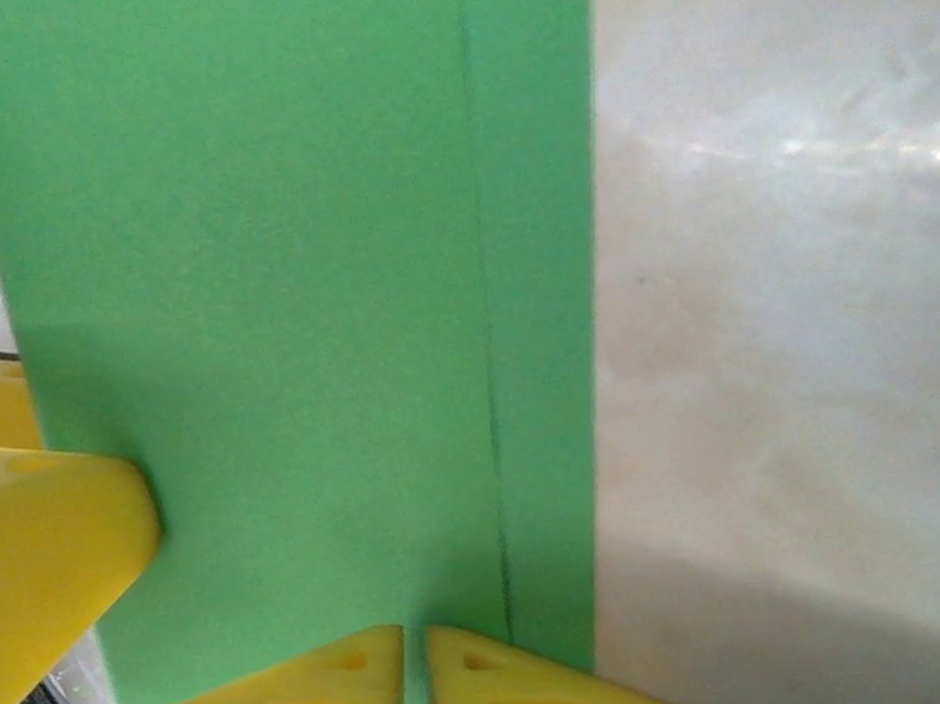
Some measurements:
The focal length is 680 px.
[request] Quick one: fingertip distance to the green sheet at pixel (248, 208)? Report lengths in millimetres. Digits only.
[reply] 63
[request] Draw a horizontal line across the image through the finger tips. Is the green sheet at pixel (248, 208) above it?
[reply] yes
